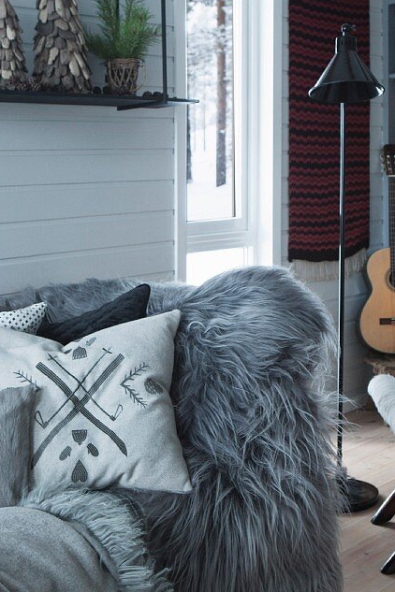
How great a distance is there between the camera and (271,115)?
3.95m

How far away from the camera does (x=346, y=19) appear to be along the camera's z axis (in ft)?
14.1

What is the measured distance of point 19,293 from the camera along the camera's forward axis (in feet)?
9.24

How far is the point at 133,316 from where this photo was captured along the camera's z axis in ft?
7.97

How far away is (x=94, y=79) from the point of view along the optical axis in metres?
3.19

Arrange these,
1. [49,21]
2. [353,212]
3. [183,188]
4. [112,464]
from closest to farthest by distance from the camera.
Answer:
[112,464] → [49,21] → [183,188] → [353,212]

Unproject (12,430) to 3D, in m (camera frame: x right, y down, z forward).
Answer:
(-0.41, 0.30, 2.06)

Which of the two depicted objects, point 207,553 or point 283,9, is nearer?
point 207,553

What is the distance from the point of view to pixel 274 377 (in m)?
2.22

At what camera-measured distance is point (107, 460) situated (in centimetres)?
207

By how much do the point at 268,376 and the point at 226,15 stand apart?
2.16 m

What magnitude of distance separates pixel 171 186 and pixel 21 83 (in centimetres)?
93

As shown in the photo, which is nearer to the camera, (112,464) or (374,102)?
(112,464)

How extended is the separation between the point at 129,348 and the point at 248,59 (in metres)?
2.11

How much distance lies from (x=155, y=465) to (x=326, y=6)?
9.16 feet

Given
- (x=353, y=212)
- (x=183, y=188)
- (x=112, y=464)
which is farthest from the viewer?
(x=353, y=212)

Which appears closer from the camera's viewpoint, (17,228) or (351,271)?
(17,228)

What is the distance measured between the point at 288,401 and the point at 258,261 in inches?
75.2

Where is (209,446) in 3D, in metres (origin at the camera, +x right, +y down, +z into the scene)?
(0.03, 0.36, 2.19)

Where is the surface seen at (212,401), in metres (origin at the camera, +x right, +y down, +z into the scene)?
(0.04, 0.26, 2.24)

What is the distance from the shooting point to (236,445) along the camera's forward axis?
7.14 feet

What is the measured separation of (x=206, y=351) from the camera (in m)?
2.30

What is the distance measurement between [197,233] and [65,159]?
2.70ft
